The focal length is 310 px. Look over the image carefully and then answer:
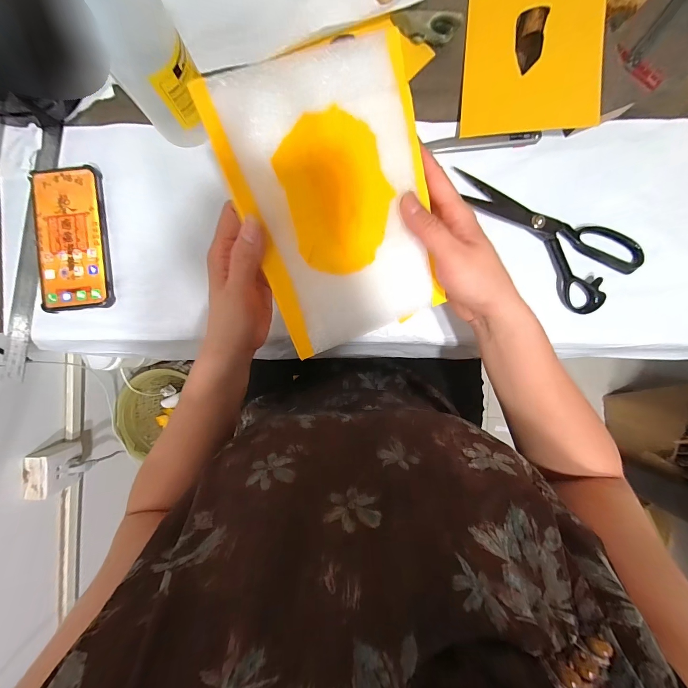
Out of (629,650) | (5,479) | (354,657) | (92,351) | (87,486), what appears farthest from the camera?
(87,486)

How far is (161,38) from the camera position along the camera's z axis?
27.7cm

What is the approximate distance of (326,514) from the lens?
191mm

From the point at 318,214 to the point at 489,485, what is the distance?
0.737 ft

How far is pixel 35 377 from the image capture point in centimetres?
61.6

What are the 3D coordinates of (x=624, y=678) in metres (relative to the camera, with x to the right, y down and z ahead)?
(0.121, 0.145, 0.135)

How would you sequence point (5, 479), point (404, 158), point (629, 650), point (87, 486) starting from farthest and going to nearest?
point (87, 486) → point (5, 479) → point (404, 158) → point (629, 650)

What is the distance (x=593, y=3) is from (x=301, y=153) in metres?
0.405

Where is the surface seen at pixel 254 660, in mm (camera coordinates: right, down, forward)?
(-38, 134, 132)

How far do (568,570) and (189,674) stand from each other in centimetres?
19.4

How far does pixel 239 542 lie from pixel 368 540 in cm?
7.6

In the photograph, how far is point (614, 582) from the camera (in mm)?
174

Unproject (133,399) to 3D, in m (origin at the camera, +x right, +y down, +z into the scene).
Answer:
(-0.573, 0.152, 0.849)

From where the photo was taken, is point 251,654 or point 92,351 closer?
point 251,654

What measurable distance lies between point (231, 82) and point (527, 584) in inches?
12.90

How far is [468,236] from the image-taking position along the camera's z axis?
242 millimetres

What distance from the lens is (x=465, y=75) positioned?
0.373 meters

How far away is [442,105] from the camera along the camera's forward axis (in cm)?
38.1

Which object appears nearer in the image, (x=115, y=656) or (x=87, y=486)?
(x=115, y=656)

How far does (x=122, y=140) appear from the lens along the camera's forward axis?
1.214 feet

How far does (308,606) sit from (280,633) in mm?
15

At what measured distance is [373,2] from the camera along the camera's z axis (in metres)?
0.365

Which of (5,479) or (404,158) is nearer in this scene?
(404,158)
